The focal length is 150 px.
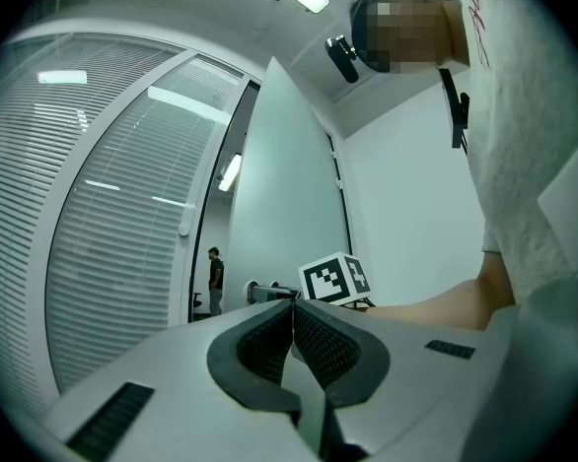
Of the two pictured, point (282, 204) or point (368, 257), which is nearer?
point (282, 204)

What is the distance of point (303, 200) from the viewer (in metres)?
0.766

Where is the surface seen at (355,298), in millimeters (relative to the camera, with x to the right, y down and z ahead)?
(79, 81, 160)

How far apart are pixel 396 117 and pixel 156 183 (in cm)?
170.4

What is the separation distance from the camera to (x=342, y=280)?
6.89 inches

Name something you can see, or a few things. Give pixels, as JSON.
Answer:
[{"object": "standing person", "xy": [216, 281]}]

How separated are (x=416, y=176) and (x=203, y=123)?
1298 mm

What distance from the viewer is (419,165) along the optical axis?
0.793m

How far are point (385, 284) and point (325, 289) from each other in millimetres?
975

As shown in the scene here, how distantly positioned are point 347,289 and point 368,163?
1.339 m

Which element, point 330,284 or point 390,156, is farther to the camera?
point 390,156

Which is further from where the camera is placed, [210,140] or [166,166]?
[210,140]

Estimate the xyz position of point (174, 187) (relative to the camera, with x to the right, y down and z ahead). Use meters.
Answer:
(-0.370, -0.138, 0.400)

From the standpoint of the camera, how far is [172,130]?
0.415 meters

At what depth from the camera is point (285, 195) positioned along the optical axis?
2.277ft

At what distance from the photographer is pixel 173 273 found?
0.349 metres

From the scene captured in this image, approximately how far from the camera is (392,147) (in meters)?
0.972

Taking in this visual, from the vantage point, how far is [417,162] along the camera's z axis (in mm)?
805
